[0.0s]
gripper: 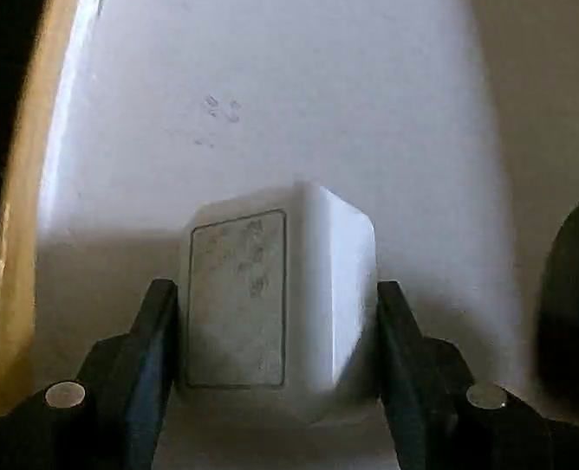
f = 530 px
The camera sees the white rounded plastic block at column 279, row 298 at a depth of 96 mm.
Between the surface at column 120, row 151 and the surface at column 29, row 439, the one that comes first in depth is the surface at column 29, row 439.
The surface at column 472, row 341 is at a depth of 155 mm.
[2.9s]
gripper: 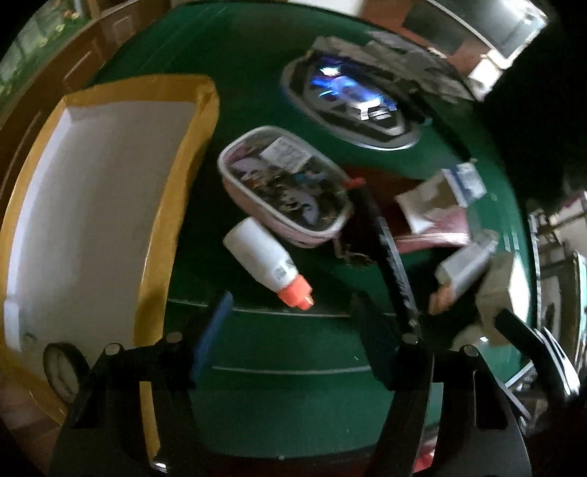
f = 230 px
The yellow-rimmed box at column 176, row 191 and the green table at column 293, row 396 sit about 171 mm from each other.
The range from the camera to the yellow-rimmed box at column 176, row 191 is 136 mm.
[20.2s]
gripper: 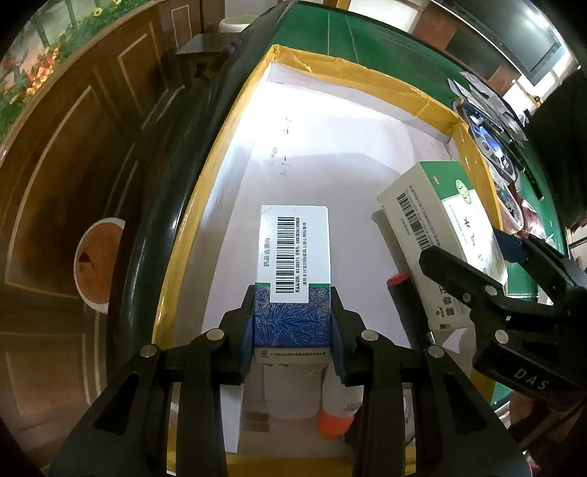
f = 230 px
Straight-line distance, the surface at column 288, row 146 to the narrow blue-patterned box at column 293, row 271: 108 mm.
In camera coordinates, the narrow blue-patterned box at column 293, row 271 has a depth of 103 mm.
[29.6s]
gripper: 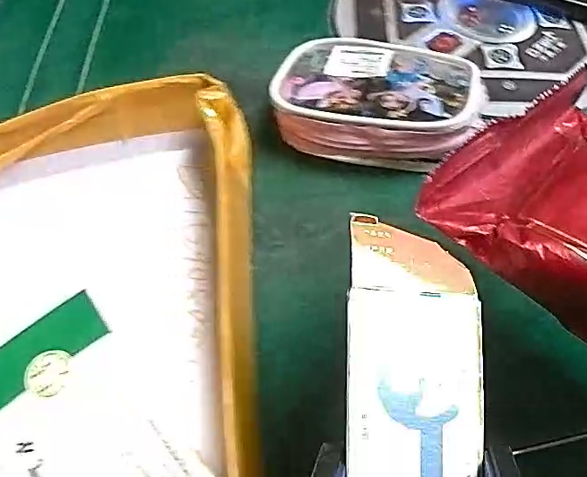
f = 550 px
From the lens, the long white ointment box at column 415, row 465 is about 95 mm away.
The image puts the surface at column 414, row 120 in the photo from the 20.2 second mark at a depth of 197 mm.
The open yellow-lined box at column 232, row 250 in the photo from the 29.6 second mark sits 215 mm from the camera.
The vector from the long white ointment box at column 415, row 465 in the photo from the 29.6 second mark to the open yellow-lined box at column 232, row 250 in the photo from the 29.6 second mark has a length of 134 mm.
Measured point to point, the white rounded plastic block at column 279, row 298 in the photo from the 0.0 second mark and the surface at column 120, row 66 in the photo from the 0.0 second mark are 97 mm apart.
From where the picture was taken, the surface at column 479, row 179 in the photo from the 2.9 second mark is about 170 mm away.
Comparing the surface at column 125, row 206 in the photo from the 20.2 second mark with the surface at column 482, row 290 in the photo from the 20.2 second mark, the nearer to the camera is the surface at column 482, row 290 in the photo from the 20.2 second mark.
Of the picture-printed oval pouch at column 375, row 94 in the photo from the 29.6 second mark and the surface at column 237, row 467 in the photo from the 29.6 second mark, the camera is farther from the picture-printed oval pouch at column 375, row 94 in the photo from the 29.6 second mark.
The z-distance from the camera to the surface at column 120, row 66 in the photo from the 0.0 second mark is 151 mm.
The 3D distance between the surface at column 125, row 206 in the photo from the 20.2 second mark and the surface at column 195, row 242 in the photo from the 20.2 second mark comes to 966 mm.
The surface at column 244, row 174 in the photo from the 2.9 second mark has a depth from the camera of 146 mm.
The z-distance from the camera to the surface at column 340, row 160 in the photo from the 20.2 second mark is 170 mm.
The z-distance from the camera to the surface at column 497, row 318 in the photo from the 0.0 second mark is 158 mm.
